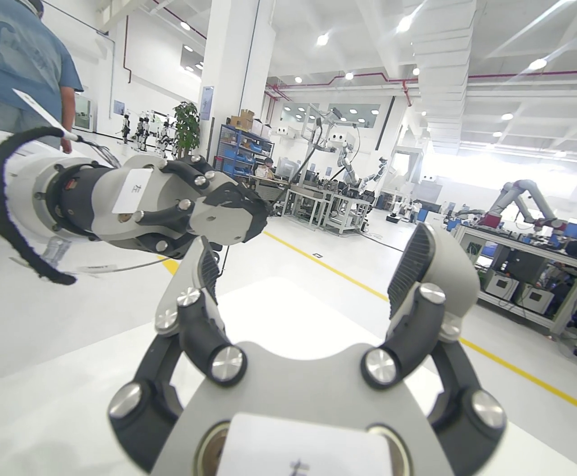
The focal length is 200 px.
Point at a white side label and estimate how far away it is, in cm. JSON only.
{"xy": [131, 191], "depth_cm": 15.1}
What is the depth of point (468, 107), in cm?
494.8
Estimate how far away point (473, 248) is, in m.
2.358
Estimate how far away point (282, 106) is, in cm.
677.5
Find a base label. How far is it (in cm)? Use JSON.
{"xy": [297, 443], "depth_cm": 4.2}
